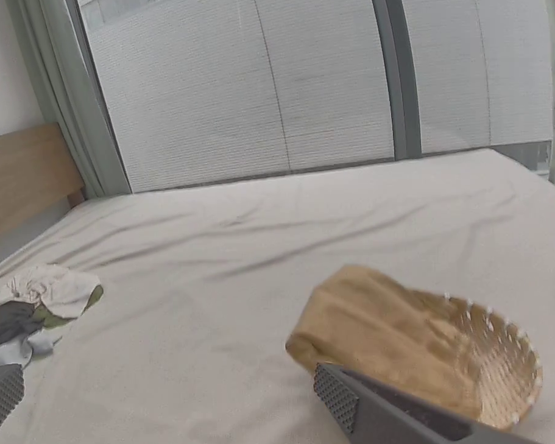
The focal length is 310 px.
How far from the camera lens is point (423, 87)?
1.244 meters

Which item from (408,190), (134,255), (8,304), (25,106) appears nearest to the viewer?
(8,304)

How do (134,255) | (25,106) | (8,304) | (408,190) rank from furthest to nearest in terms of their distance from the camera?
(25,106)
(408,190)
(134,255)
(8,304)

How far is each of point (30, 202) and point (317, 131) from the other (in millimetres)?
1348

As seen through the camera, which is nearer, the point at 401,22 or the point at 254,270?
the point at 254,270

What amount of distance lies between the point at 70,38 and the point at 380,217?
1500 mm

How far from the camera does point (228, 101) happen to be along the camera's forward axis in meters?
1.407

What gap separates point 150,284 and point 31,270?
1.155 feet

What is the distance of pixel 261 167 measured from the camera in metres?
1.511

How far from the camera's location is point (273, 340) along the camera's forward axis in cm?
51.8

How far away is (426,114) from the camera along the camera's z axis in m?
1.286

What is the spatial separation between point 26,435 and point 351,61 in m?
1.593

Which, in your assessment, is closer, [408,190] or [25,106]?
[408,190]

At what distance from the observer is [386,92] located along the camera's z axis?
136.7 centimetres

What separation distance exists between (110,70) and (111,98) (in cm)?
15.3

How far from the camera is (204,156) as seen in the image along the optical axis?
1.507 meters

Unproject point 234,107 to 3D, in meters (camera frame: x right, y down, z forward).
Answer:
(-0.182, -0.531, 1.418)

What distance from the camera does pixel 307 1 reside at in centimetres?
122.6

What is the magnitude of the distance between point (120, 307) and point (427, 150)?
1.315 metres

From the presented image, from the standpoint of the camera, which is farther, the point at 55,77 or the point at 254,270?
the point at 55,77

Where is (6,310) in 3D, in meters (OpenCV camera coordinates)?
(-0.620, 0.226, 0.545)

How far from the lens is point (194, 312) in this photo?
0.601m

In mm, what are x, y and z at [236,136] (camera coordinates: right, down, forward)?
(-181, -405, 1466)
